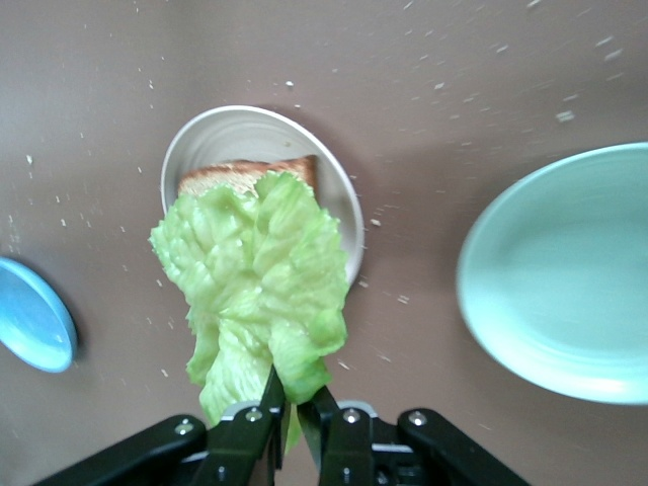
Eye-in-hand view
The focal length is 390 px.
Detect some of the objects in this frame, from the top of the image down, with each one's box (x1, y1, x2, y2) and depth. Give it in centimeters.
- white plate: [161, 105, 364, 282], 33.3 cm
- blue bowl: [458, 143, 648, 404], 29.2 cm
- bread slice: [178, 155, 317, 196], 33.0 cm
- blue bowl: [0, 257, 77, 373], 60.4 cm

